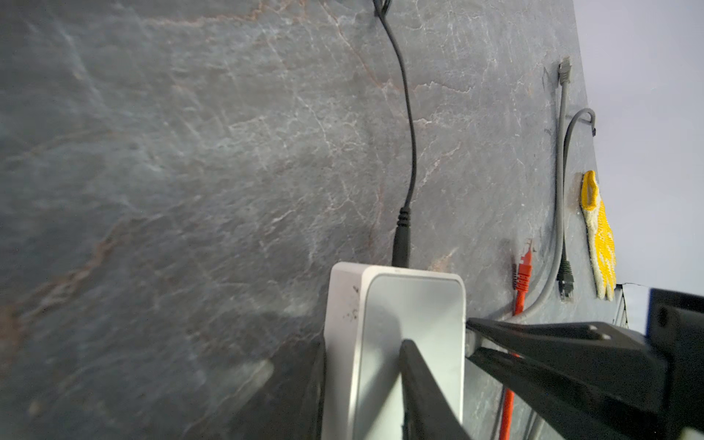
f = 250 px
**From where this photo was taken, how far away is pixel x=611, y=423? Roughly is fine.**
4 inches

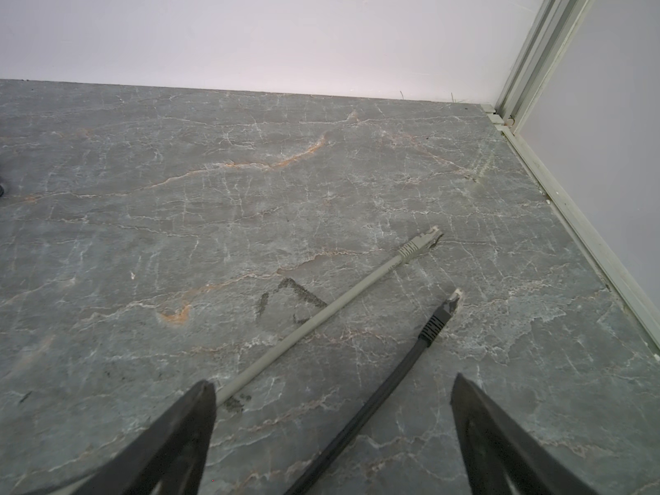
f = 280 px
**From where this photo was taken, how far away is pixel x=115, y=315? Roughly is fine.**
7 inches

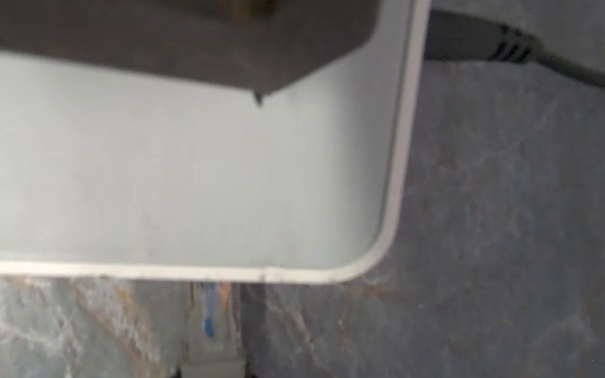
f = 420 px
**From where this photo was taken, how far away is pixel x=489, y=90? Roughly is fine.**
4 inches

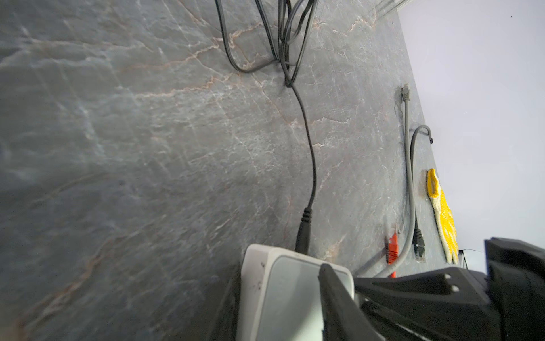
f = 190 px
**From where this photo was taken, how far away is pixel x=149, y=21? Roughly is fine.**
4 inches

